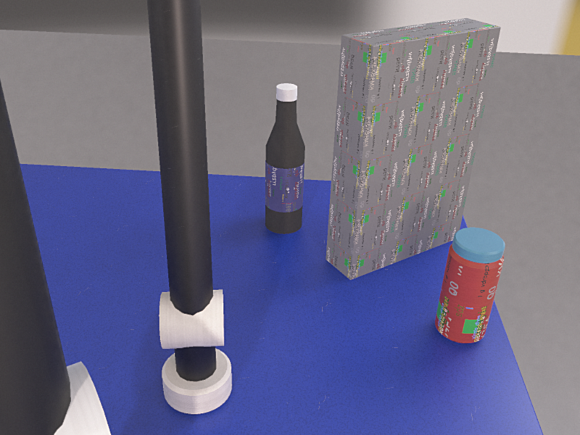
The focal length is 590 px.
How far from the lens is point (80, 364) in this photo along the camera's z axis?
39.5cm

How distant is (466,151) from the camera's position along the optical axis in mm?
853

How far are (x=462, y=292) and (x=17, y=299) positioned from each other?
20.44 inches

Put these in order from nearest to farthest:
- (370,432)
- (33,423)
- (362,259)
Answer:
(33,423) → (370,432) → (362,259)

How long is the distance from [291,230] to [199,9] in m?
0.501

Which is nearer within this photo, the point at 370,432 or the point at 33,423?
the point at 33,423

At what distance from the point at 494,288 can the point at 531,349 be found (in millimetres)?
1260

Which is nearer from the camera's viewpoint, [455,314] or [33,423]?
[33,423]

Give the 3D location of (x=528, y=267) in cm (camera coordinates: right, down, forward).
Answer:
(88.2, 18.6, 218.0)

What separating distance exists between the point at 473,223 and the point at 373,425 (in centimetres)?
195.4

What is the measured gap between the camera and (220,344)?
1.941ft

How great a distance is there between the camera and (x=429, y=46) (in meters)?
0.719

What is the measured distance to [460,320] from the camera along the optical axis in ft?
2.327

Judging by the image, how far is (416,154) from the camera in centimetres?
79.6

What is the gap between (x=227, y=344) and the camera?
0.720 meters

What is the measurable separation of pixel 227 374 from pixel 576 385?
55.35 inches

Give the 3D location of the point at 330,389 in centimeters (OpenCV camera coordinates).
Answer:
(4.6, 19.3, 66.1)

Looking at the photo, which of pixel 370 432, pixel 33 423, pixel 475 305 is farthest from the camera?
pixel 475 305

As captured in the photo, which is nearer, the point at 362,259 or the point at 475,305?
the point at 475,305

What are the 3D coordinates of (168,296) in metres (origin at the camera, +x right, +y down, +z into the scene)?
(-0.121, 0.079, 0.590)

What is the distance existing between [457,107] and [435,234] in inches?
8.00

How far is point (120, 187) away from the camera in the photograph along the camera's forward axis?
106.0cm

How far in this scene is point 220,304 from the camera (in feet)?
1.918
